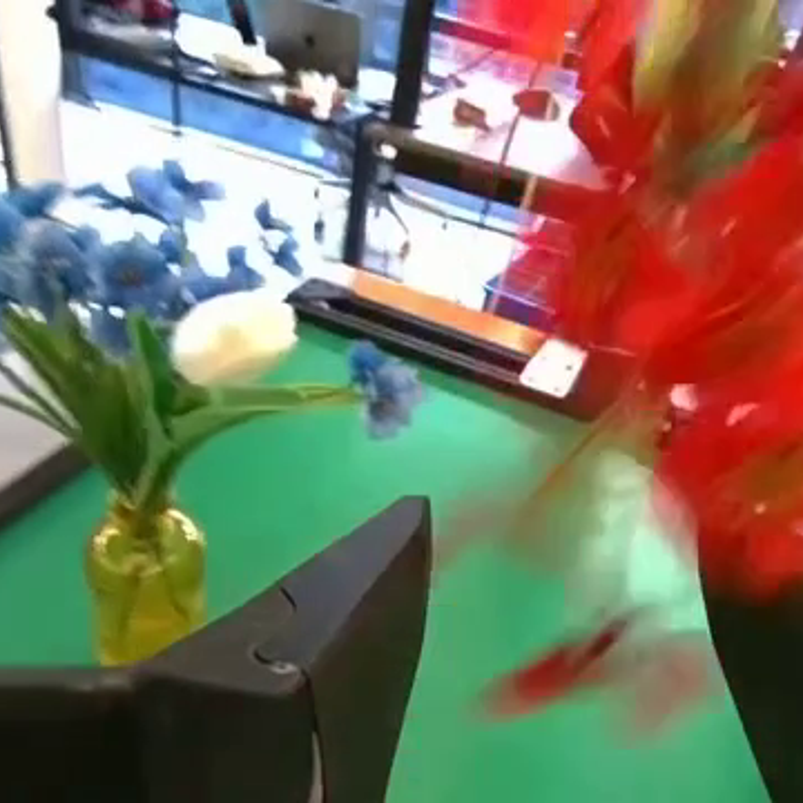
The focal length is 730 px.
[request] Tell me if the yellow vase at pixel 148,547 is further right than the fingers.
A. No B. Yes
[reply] A
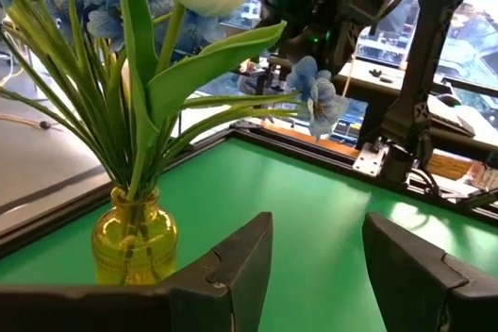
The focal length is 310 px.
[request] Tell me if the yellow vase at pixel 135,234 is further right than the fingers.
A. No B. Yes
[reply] A
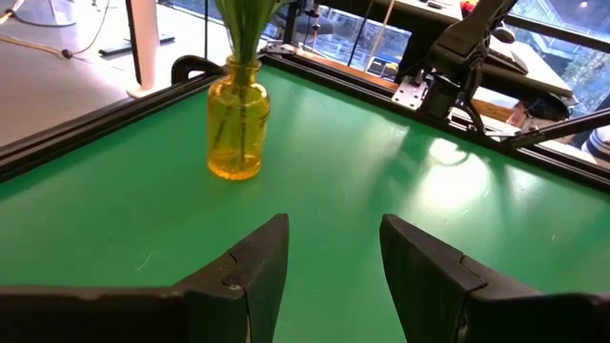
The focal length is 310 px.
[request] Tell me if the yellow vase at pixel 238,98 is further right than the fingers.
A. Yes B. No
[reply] B
